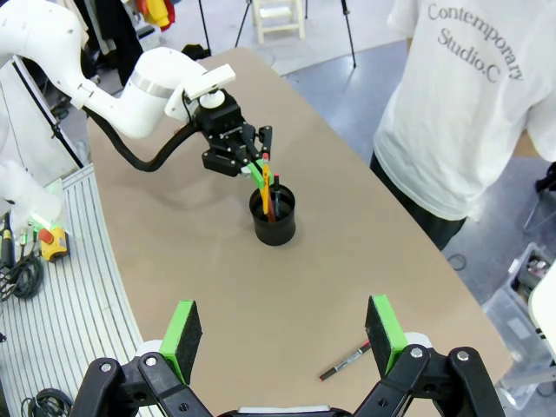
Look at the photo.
<question>Which one is more distant from the lens: the surface at [162, 305] or the marker @ [347, 361]?</question>
<answer>the surface at [162, 305]</answer>
<question>What distance is there between the holder @ [272, 223] and the marker @ [347, 361] (centimetres)?</question>
<answer>27.6 cm</answer>
<question>Can you estimate how far the surface at [162, 305] is from the surface at [144, 132] (centimetres)?</question>
<answer>33.7 cm</answer>
<question>At what distance from the camera does the holder @ [272, 223] appear (centimetres)?</question>
<answer>55.2 cm</answer>
<question>Can you measure the surface at [381, 282] to the surface at [204, 284] (centimetres)?</question>
<answer>34.1 cm</answer>
